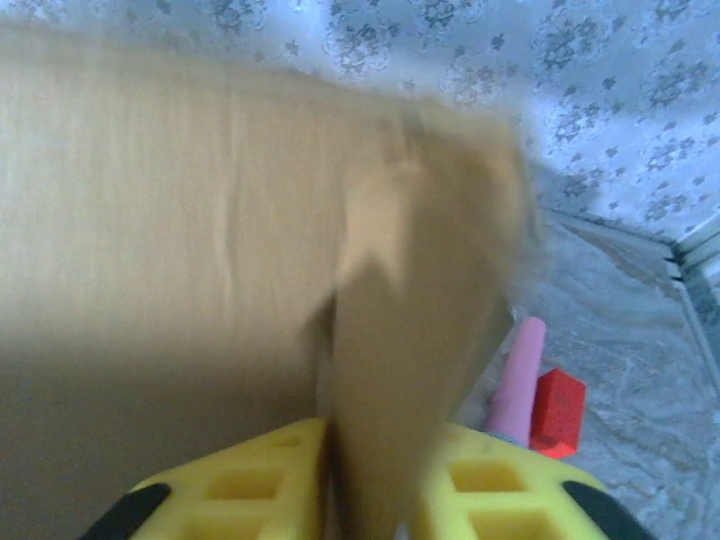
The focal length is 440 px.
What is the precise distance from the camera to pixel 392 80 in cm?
42.3

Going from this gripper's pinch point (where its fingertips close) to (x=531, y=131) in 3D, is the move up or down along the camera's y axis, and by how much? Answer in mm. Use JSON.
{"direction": "up", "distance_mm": 181}

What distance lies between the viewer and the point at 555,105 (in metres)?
0.430

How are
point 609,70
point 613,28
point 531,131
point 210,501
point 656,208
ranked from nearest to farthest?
point 210,501, point 613,28, point 609,70, point 531,131, point 656,208

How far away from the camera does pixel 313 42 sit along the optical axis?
0.399m

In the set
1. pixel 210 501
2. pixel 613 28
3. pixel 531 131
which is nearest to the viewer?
pixel 210 501

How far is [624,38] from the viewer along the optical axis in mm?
375

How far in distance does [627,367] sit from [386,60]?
370 millimetres

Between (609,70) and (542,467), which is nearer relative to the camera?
(542,467)

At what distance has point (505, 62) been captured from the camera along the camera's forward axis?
1.312 feet

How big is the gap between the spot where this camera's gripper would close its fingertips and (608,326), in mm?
425

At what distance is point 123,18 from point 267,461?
462 mm

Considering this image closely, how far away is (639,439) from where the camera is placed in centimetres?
37.6

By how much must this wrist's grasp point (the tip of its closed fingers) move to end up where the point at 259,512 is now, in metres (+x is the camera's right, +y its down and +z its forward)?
(-0.015, -0.003, -0.035)

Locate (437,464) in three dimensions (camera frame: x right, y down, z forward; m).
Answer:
(0.012, 0.031, 0.069)

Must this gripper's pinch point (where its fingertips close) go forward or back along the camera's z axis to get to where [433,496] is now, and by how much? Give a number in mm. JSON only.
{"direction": "back", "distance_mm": 32}

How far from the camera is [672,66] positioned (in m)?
0.391

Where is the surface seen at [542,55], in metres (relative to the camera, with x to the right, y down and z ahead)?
(0.163, -0.193, 0.392)

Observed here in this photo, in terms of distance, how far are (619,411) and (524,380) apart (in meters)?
0.118

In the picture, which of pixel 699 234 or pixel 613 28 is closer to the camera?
pixel 613 28

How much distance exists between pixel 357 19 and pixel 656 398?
439 millimetres

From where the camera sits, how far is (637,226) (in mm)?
556

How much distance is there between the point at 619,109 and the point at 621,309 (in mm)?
203

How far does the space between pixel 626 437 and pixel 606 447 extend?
0.082ft

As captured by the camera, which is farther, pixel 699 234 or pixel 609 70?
pixel 699 234

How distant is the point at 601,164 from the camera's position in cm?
48.3

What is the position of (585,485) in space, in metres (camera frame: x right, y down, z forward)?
(0.032, 0.031, 0.063)
